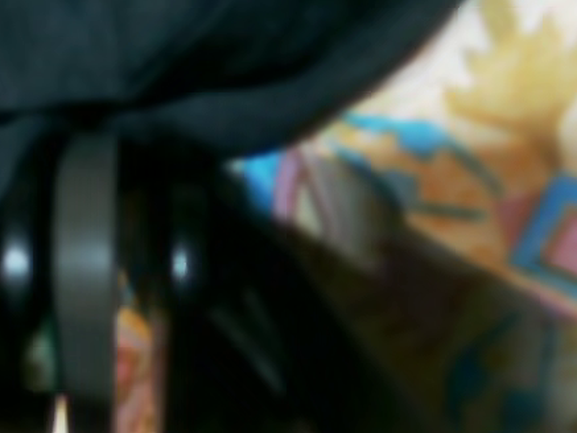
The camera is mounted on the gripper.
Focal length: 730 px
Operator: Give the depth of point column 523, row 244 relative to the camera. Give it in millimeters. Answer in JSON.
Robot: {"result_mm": 103}
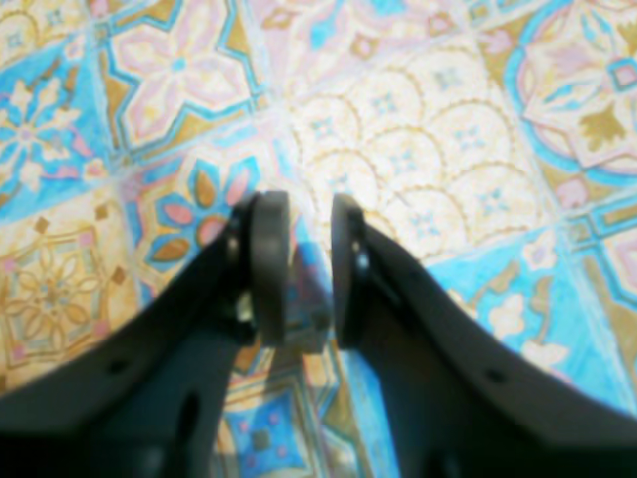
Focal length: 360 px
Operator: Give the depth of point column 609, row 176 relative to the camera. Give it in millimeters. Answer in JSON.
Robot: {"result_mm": 144}
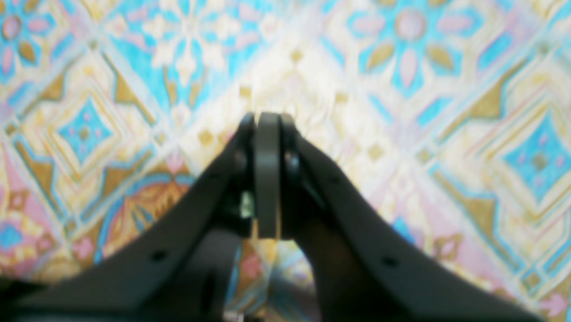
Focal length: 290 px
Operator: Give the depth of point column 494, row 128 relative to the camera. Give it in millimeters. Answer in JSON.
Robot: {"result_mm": 149}
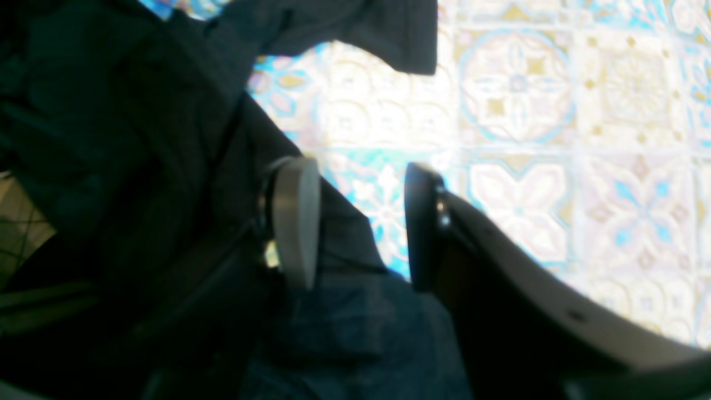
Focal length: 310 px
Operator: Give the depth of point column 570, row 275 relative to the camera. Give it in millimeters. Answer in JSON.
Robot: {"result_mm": 202}
